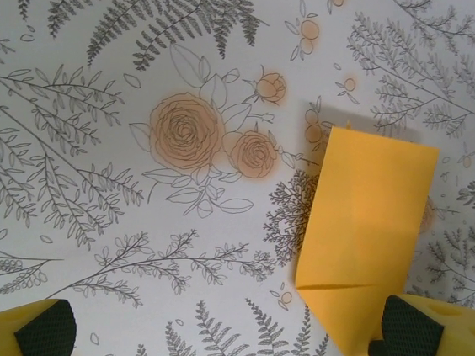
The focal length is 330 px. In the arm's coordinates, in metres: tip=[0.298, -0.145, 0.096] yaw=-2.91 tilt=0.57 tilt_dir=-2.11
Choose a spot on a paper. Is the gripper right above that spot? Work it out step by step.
Paper: at (370, 217)
Where the gripper would land: (160, 251)
Offset right in the picture: about 0.135 m
Offset up in the picture: about 0.009 m
Picture right, in the arm's axes = (cos(yaw), sin(yaw)) = (cos(-2.91), sin(-2.91)) = (-0.973, -0.230)
Picture up, in the arm's axes = (-sin(yaw), cos(yaw)) = (0.230, -0.973)
Move = offset right * picture right + offset up * picture up = 0.135 * (-0.973, -0.230) + 0.009 * (0.230, -0.973) = (-0.129, -0.040) m
New position = tip + move = (0.298, -0.145) + (-0.129, -0.040) = (0.169, -0.185) m
Length of the move = sqrt((-0.129)^2 + (-0.040)^2) = 0.135 m
Lined up (within 0.02 m)? 0.135 >= 0.02, so no
